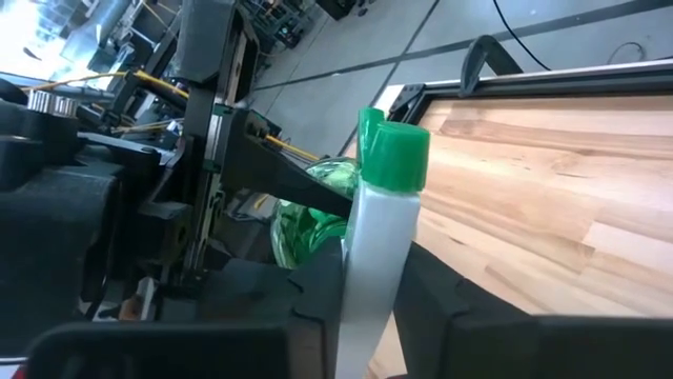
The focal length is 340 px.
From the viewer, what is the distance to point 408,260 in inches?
3.39

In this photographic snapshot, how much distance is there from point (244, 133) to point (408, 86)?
0.565 meters

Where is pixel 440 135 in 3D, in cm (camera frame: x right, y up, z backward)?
(16.6, 8.9, -52.9)

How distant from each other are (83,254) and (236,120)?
0.067 metres

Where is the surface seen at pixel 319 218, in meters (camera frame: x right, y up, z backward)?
(-0.007, -0.012, -0.153)

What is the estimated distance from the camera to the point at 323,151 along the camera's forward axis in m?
3.150

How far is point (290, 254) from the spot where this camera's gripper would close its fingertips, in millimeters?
55

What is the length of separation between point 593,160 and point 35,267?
0.408 m

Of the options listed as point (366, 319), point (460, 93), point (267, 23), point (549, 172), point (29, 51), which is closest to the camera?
point (366, 319)

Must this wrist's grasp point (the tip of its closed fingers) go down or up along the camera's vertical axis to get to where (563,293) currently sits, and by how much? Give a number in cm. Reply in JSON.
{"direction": "down", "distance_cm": 6.8}

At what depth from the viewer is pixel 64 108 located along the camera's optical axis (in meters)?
0.097

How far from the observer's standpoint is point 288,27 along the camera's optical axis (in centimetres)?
589.7

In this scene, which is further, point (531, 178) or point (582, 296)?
point (531, 178)

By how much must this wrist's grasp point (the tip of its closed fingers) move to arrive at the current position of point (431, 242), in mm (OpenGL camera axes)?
(114, -45, -325)

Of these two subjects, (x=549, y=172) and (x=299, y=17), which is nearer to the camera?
(x=549, y=172)

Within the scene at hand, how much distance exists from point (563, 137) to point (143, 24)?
551.8 cm

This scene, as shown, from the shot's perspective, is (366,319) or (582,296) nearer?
(366,319)

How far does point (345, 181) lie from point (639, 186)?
28.3 centimetres

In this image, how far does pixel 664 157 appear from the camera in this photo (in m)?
0.282

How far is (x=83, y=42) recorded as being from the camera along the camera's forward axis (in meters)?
4.215

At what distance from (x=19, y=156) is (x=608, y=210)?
0.382 meters

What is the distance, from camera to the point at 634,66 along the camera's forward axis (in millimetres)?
322

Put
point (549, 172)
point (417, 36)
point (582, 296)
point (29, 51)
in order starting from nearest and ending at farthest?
point (582, 296)
point (549, 172)
point (417, 36)
point (29, 51)

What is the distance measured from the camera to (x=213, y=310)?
13.6 centimetres

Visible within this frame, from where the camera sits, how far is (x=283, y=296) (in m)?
0.066

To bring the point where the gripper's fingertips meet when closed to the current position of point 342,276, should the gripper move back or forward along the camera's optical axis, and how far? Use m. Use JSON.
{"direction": "back", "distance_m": 0.020}

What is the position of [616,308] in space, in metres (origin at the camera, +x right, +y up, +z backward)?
(0.216, -0.089, -0.257)
